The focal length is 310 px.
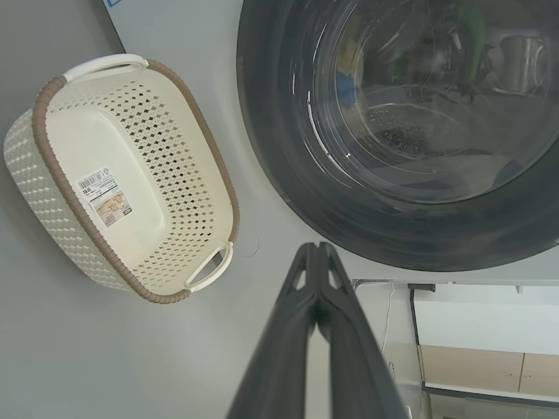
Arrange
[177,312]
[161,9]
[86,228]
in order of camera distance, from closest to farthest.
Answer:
[86,228] → [161,9] → [177,312]

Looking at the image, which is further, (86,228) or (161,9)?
(161,9)

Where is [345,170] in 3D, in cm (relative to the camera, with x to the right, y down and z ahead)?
(10.0, -5.9, 45.8)

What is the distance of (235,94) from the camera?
0.463 m

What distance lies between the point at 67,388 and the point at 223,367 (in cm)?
32.2

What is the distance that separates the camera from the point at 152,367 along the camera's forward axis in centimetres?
53.5

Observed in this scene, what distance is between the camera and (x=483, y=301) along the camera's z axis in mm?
3005

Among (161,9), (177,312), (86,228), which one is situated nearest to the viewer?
(86,228)

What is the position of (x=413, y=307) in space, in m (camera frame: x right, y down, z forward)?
(1.580, 1.161, 3.462)

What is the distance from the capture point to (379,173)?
452 millimetres

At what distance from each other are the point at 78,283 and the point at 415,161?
0.504 m

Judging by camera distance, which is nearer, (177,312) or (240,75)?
(240,75)

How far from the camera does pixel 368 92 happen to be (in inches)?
16.18

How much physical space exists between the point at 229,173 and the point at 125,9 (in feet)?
0.946

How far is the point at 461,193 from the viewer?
40.3 centimetres

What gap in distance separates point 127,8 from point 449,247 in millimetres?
588

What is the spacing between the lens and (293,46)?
1.251 ft

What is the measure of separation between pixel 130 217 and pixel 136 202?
27 mm

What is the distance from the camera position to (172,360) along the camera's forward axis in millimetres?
574

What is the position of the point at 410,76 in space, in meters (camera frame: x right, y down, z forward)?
(0.170, -0.173, 0.378)

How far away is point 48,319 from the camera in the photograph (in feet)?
1.364

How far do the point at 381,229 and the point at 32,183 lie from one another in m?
0.425
